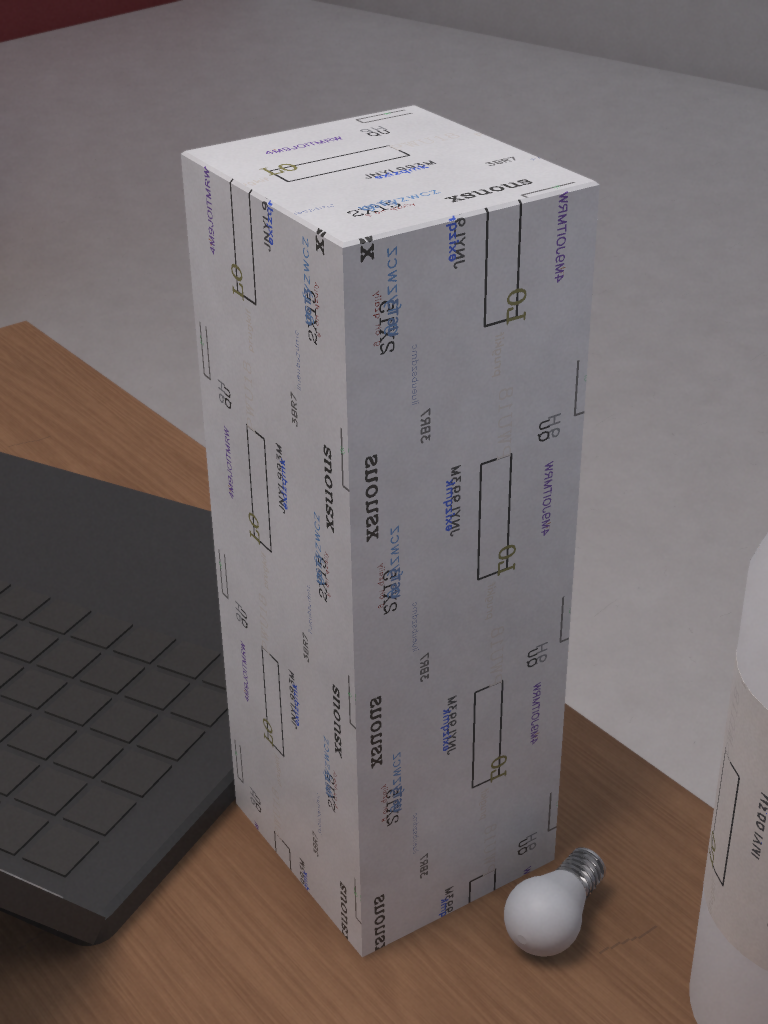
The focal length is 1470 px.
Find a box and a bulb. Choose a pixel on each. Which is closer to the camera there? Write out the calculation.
Box: at (393, 497), depth: about 34.5 cm
Bulb: at (553, 904), depth: about 40.7 cm
Comparison: 34.5 < 40.7
Closer: box
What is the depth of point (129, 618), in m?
0.540
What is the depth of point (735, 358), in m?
2.304
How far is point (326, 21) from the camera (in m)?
4.235
